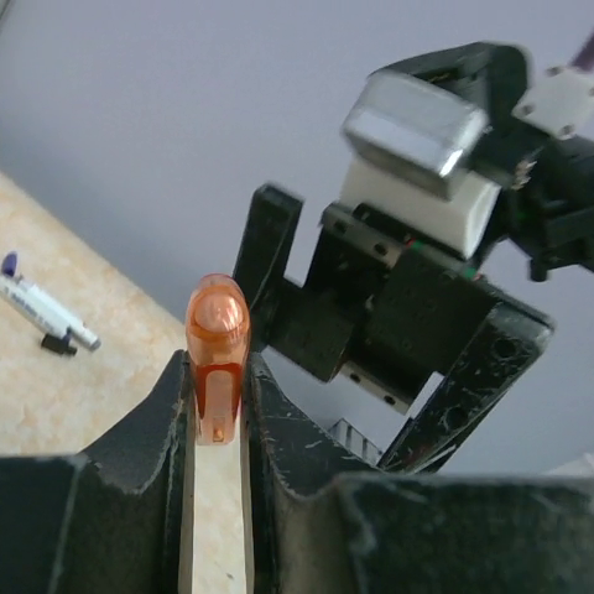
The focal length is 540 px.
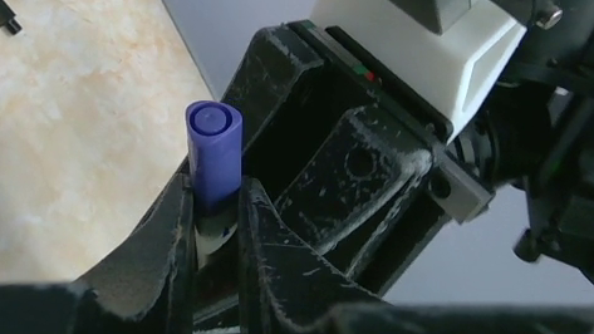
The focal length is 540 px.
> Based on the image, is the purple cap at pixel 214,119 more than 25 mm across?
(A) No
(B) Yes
(A) No
